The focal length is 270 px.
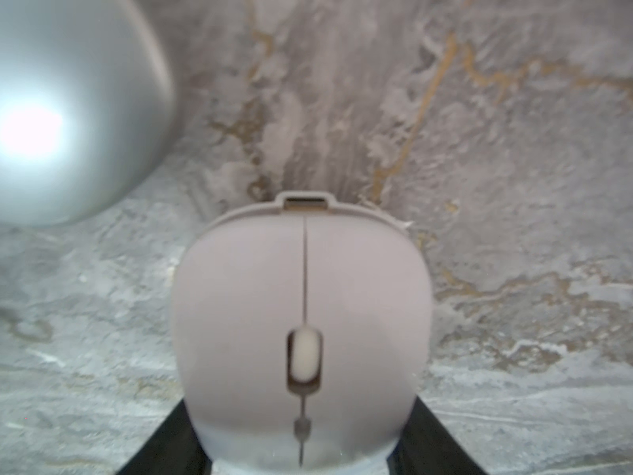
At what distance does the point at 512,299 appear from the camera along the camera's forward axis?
9.0cm

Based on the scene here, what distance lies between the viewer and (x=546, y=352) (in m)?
0.104

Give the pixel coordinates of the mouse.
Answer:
(303, 295)

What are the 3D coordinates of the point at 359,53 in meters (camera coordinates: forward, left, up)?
(0.054, -0.008, 0.035)

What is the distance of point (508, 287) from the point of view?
0.087m

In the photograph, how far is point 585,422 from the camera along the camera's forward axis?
132 mm

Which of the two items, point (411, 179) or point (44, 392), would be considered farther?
point (44, 392)

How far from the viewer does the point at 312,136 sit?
6.1 centimetres

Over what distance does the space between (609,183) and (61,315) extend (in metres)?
0.162

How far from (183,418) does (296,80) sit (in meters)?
0.077

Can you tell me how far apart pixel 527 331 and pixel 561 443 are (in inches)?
3.57

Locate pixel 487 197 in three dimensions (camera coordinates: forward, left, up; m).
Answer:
(0.071, -0.044, 0.010)

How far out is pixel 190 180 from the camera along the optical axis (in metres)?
0.064

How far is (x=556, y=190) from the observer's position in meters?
0.072

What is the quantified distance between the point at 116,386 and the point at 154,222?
0.075 m

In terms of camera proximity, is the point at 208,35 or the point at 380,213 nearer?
the point at 208,35

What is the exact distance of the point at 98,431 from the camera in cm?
11.6

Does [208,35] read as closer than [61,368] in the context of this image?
Yes
